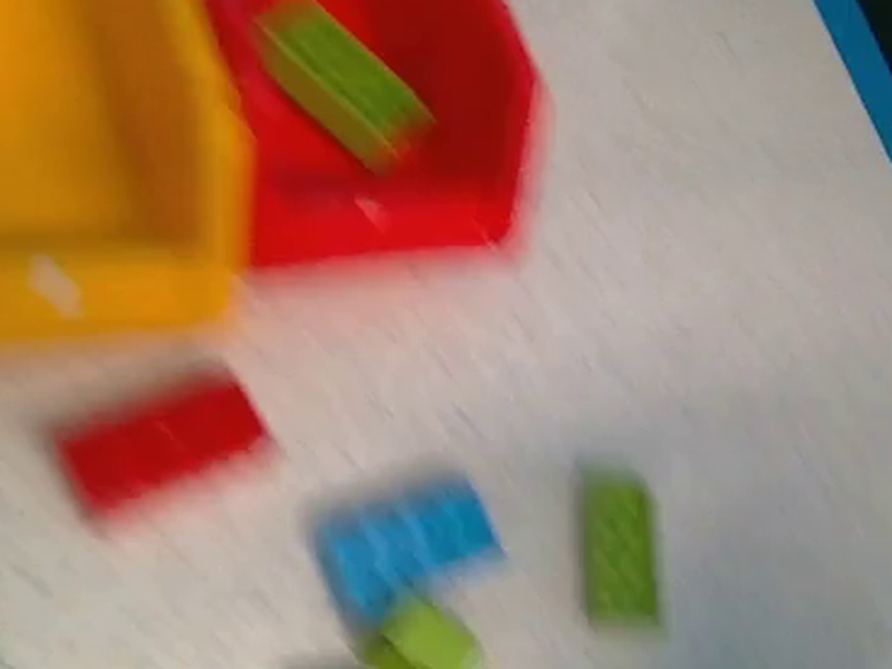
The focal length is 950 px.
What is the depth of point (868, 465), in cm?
51.4
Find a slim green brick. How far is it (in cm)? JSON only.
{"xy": [620, 546], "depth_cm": 39.6}
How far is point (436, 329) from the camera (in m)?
0.398
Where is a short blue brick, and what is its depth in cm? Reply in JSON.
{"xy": [404, 541], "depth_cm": 33.8}
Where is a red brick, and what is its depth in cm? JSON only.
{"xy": [161, 441], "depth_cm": 30.5}
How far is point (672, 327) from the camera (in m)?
0.470
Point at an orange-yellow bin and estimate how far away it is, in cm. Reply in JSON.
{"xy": [10, 290], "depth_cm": 27.6}
